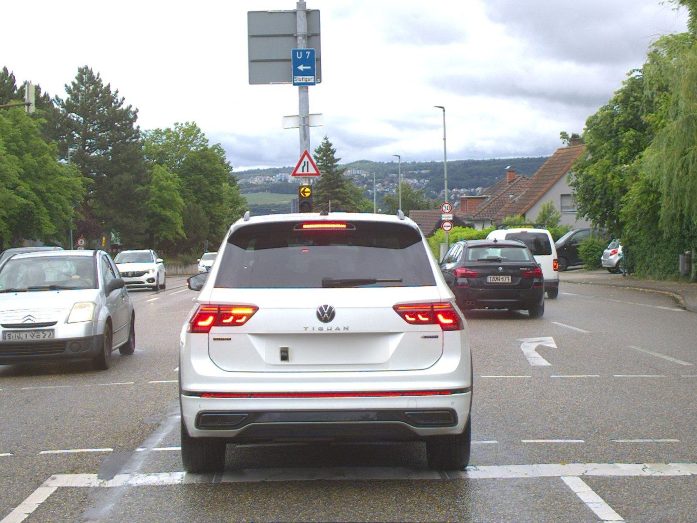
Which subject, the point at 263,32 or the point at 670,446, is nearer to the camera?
the point at 670,446

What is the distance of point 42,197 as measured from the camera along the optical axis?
78.8 m

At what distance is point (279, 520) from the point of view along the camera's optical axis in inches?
317

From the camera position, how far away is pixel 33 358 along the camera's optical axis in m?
17.7

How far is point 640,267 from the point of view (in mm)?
54353

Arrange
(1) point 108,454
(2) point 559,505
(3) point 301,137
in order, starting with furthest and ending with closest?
(3) point 301,137 > (1) point 108,454 > (2) point 559,505

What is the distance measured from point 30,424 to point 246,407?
449 centimetres

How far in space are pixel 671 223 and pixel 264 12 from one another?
1560cm

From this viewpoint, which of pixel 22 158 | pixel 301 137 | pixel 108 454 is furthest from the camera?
pixel 22 158

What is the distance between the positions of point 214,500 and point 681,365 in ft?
33.8

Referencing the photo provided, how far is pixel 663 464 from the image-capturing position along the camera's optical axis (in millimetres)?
10009

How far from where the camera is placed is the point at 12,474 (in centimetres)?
975

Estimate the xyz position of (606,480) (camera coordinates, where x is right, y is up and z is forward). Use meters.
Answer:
(1.60, -1.35, 9.26)

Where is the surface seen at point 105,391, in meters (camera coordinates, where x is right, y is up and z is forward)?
(-2.48, -1.32, 15.25)

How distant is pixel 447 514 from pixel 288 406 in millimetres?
1093

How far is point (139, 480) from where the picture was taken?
30.9 feet

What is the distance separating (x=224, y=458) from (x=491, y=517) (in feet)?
5.47

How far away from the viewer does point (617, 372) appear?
1667cm

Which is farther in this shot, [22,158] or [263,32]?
[22,158]

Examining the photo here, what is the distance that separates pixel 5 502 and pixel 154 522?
43.7 inches

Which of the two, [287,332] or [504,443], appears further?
[504,443]

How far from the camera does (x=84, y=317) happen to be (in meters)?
17.8

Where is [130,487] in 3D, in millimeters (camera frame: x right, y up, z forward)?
(-1353, -1385, 9237)
